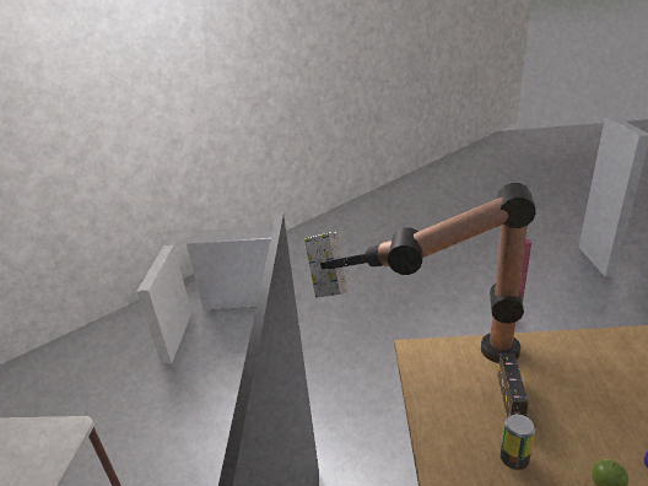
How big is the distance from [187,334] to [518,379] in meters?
1.97

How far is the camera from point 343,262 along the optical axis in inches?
54.01

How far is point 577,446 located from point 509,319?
353mm

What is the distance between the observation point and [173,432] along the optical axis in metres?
2.17

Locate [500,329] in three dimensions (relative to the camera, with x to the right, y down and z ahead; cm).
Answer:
(51.3, 25.3, 142.8)

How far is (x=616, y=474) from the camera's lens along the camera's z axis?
1.05 m

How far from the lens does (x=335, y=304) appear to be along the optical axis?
2.90 m

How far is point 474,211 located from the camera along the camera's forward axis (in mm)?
1245

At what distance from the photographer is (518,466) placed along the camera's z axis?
3.750 ft

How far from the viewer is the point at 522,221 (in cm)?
123.6

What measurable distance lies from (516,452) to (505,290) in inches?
16.88

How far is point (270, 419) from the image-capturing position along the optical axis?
961 millimetres

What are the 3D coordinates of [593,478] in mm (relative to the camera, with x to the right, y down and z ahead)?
(601, 526, 1086)

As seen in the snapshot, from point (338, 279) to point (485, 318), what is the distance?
1.51 metres

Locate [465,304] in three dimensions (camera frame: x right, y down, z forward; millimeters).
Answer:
(808, 355, 2795)

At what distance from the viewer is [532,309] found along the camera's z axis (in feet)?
8.88

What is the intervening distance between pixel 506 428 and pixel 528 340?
19.22 inches
